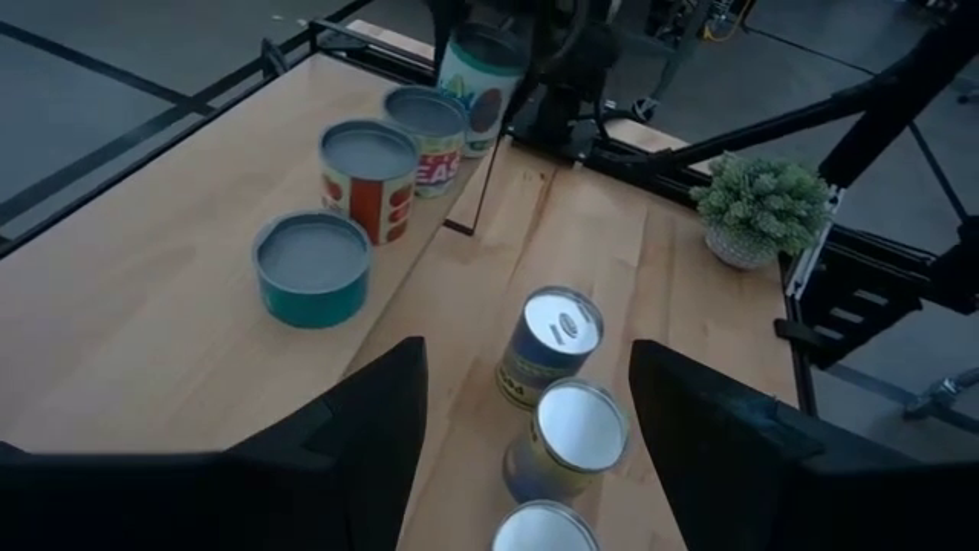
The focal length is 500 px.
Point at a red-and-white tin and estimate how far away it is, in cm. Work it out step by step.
Position in the image: (367, 176)
Opposite edges: (323, 182), (413, 182)
Apparent size = 413 - 323 = 90 px
Actual size ≈ 5.7 cm
Depth = focal length × actual size / apparent size = 500 × 5.7 / 90 = 31.7 cm
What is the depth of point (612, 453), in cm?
33.8
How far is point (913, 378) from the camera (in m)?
1.732
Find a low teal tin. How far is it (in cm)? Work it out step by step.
Position in the image: (312, 268)
Opposite edges: (259, 281), (371, 258)
Apparent size = √((371 - 259)² + (281 - 258)²) = 114 px
Actual size ≈ 6.0 cm
Depth = focal length × actual size / apparent size = 500 × 6.0 / 114 = 26.3 cm
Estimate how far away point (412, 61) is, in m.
0.748
